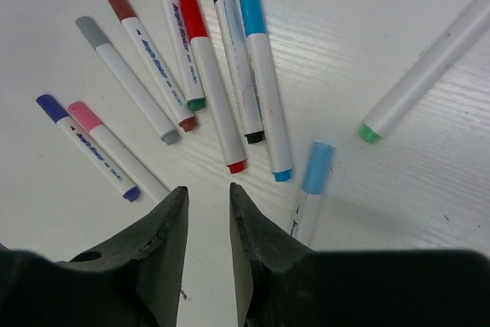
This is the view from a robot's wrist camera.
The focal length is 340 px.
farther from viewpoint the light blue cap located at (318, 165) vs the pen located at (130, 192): the pen
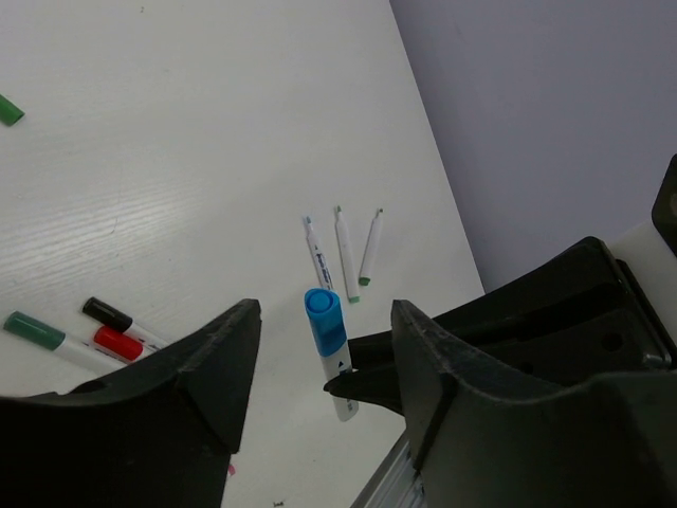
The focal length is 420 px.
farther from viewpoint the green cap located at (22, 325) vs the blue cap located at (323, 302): the green cap
